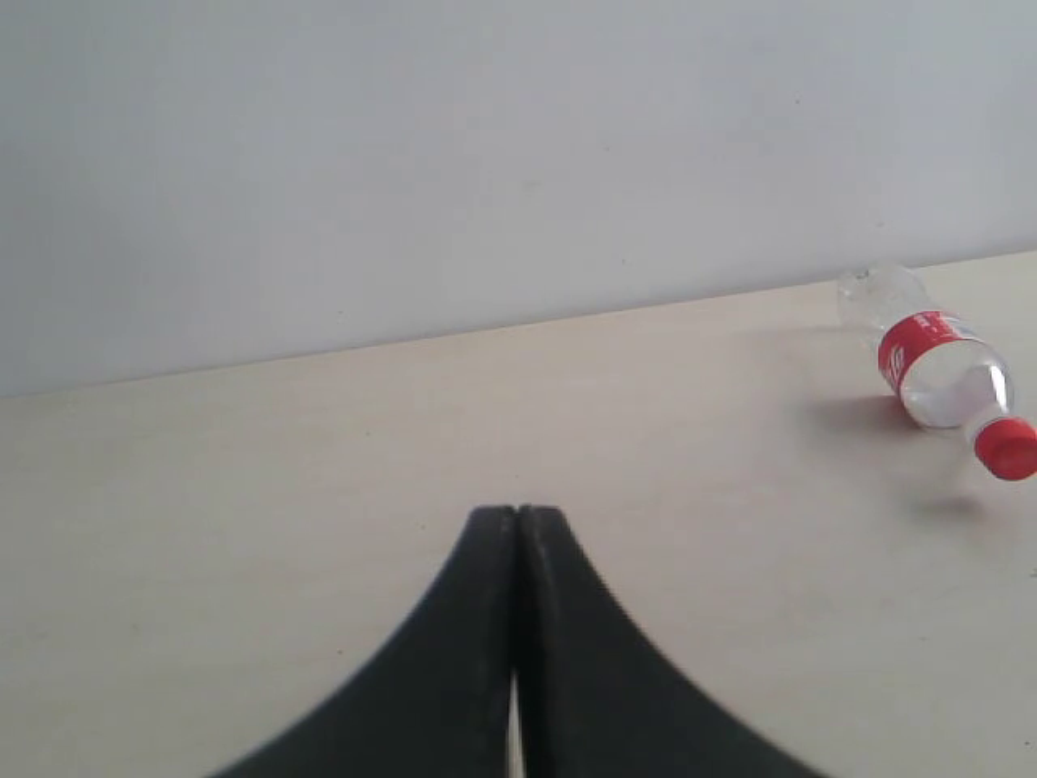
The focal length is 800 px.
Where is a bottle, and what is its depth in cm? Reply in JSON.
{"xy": [942, 367], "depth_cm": 48.2}
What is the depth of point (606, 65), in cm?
62.5
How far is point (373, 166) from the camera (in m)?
0.631
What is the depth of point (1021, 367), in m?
0.570
